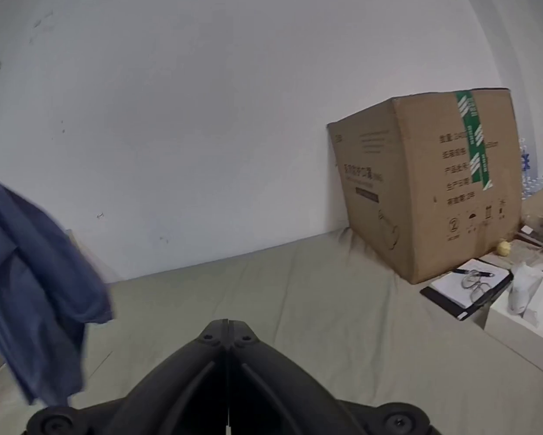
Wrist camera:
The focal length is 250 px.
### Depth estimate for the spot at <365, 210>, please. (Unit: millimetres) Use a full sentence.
The camera is separated from the spot at <365, 210> by 940 millimetres.

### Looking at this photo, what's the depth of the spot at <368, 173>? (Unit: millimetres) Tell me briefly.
The depth of the spot at <368, 173> is 814 millimetres.

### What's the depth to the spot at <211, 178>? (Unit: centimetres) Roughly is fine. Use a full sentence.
Measured from the camera, the spot at <211, 178> is 113 centimetres away.

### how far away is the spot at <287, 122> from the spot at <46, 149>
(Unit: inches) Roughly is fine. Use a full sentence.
The actual distance between the spot at <46, 149> and the spot at <287, 122> is close to 54 inches.

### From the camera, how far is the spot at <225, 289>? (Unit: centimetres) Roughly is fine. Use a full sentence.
The spot at <225, 289> lies at roughly 87 centimetres from the camera.

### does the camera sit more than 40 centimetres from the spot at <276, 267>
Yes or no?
Yes

